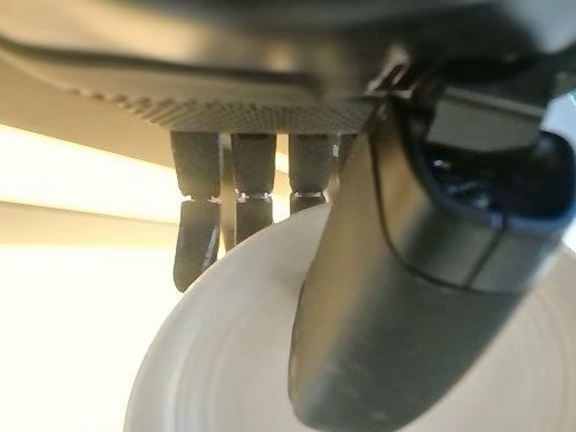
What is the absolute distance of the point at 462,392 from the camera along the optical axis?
0.480 ft

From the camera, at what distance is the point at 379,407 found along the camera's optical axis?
0.255ft

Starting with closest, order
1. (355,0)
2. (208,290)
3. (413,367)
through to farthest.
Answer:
(355,0)
(413,367)
(208,290)

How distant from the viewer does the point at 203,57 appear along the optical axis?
0.184 ft

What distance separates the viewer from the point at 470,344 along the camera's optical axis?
0.207 feet

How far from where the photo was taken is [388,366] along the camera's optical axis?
6.9cm

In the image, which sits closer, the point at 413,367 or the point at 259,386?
the point at 413,367

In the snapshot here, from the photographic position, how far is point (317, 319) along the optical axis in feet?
0.26

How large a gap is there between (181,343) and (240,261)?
1.22 inches

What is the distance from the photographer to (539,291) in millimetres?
131

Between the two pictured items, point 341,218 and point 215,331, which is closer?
point 341,218

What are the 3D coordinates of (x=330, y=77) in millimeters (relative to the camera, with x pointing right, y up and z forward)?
(7, 22, 59)

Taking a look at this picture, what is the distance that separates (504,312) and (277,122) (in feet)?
0.19

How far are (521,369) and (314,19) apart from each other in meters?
0.16

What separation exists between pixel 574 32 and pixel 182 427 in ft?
0.46

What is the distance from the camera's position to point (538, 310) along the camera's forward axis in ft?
0.44

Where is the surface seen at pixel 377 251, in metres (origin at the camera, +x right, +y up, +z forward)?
(0.015, -0.006, 0.059)
